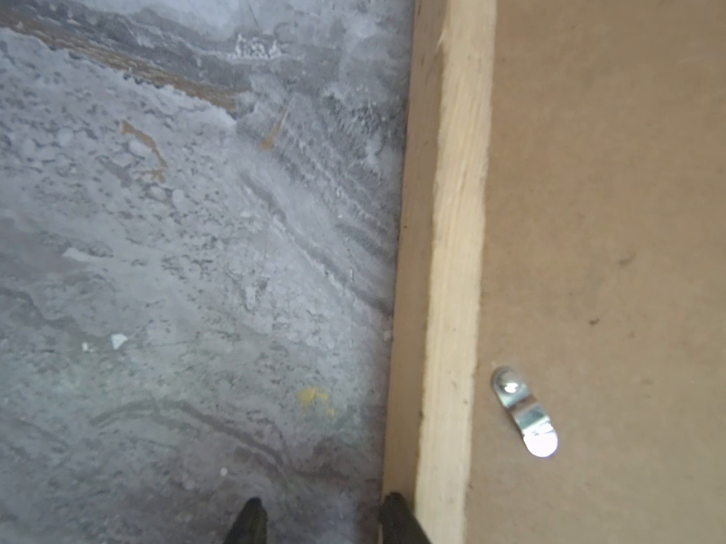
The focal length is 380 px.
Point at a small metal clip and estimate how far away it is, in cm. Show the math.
Position in the image: (531, 418)
Endpoints: (500, 368), (551, 454)
Size in the image = sqrt((551 - 500)**2 + (454 - 368)**2) = 100 px
True size ~ 3.0 cm
Depth = focal length * true size / size in the image = 380 * 3.0 / 100 = 11.4 cm
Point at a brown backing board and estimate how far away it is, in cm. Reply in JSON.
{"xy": [678, 282], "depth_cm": 12.5}
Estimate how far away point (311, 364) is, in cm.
10.6
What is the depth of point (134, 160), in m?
0.097
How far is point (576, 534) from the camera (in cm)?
11.8
